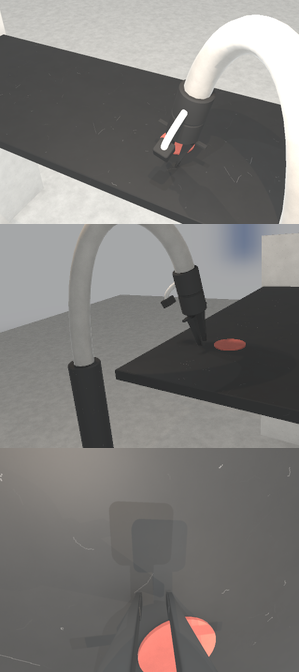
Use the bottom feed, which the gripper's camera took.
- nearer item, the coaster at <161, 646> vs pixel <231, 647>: the coaster at <161, 646>
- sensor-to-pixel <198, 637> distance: 7 inches
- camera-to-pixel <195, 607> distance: 7 inches
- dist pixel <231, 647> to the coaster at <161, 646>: 4 inches
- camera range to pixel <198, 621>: 7 inches
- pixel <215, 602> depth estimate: 7 inches
